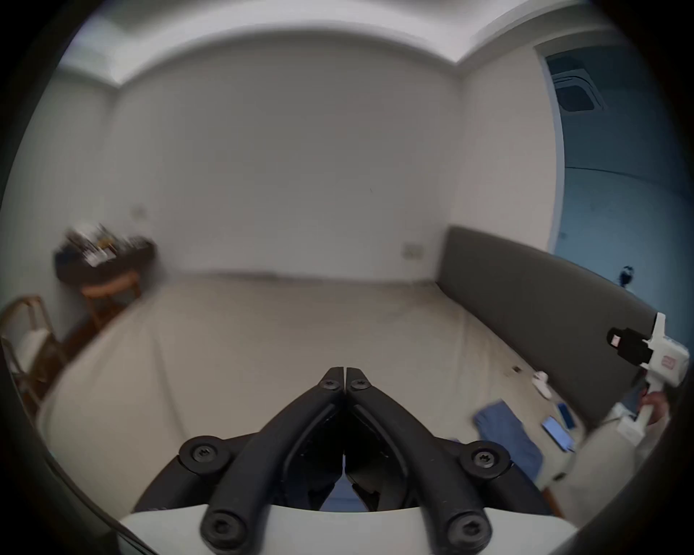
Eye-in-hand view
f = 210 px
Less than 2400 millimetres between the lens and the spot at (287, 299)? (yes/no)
yes

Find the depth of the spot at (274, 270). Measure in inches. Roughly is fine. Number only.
52

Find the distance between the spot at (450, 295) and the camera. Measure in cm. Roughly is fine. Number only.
134

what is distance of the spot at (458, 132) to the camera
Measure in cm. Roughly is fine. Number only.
114

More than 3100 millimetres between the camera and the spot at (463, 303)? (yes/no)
no

